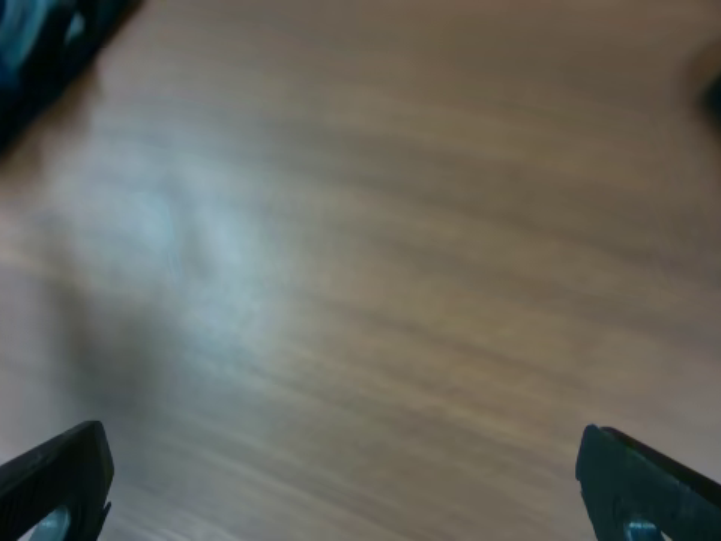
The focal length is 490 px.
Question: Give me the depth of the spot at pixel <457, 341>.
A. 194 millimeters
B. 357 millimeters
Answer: B

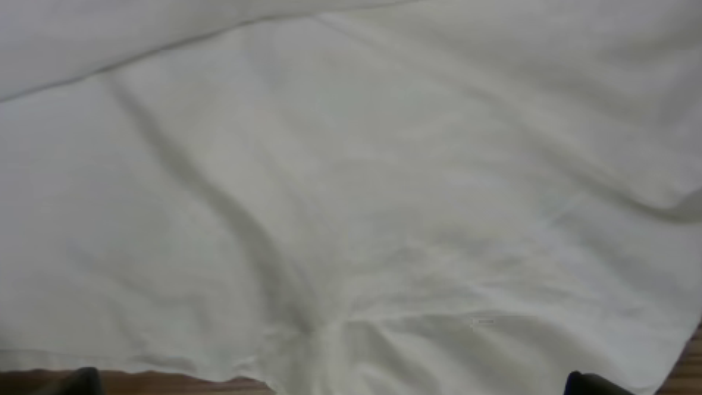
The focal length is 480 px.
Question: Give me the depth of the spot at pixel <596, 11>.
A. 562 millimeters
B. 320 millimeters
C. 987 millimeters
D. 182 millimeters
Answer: D

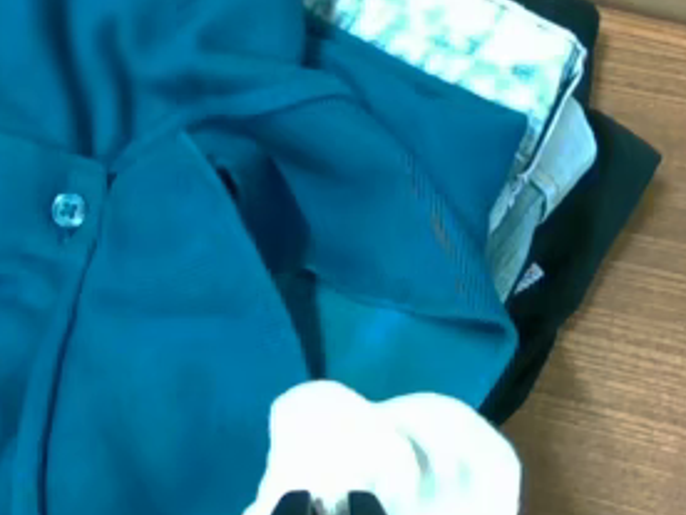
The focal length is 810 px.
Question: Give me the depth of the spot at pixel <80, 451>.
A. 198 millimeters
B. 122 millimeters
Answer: A

